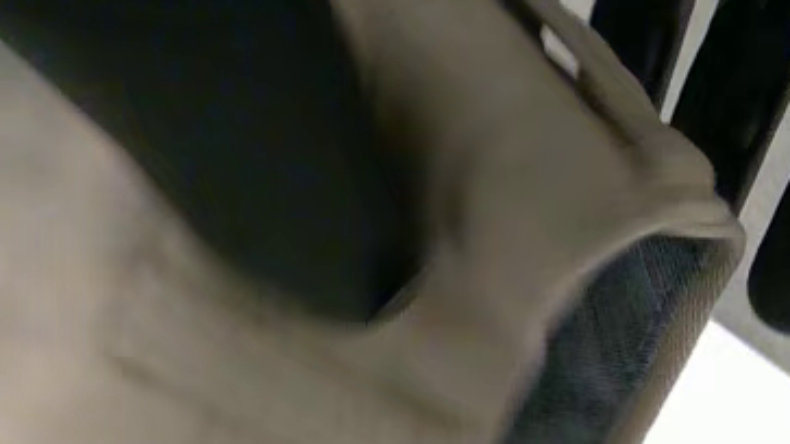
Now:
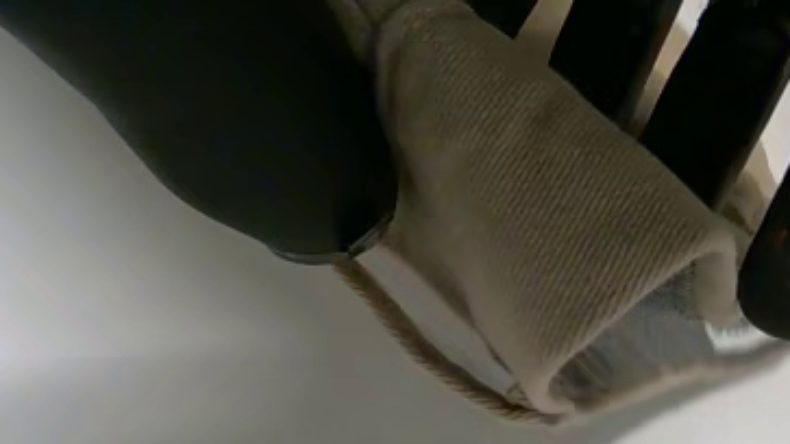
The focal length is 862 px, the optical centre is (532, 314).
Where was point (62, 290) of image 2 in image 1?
out of view
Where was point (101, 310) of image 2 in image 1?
out of view
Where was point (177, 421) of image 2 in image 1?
out of view
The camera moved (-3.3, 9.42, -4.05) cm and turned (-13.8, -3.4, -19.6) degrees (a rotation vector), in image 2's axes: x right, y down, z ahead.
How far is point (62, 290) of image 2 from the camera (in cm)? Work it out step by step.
Same point in image 1: out of view, so can't triangulate
Depth by eye: about 19.7 cm
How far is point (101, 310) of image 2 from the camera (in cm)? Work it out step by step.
Same point in image 1: out of view, so can't triangulate
Depth by eye: about 20.1 cm
